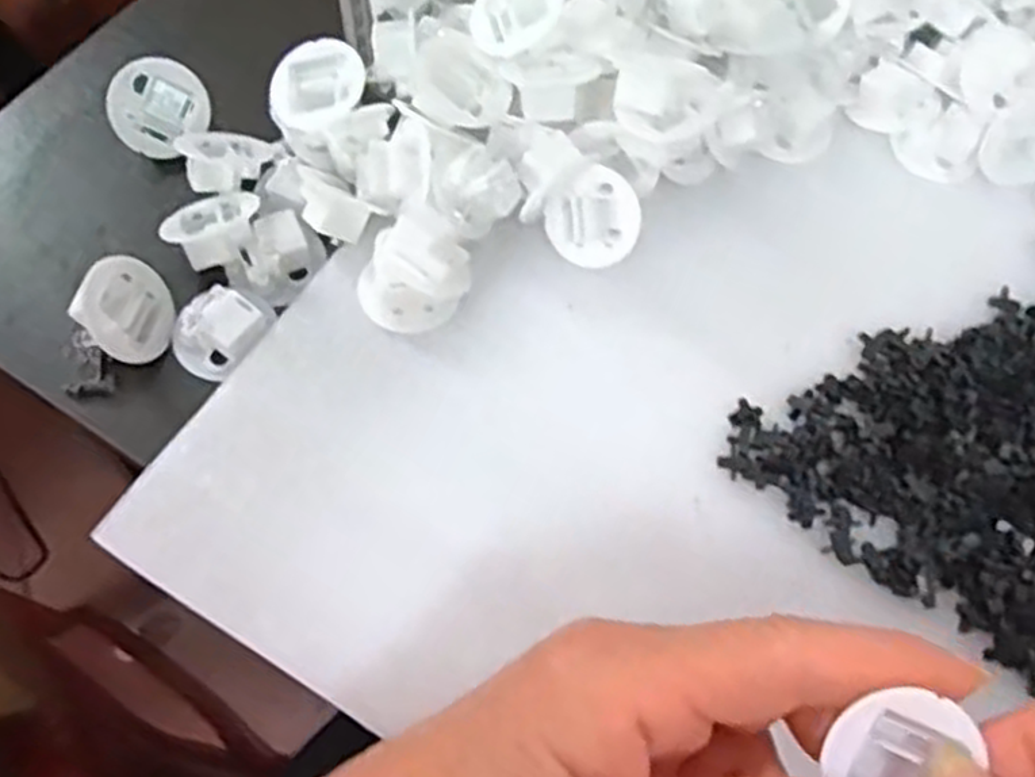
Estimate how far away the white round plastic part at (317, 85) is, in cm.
32.5
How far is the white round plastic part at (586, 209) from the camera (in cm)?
32.0
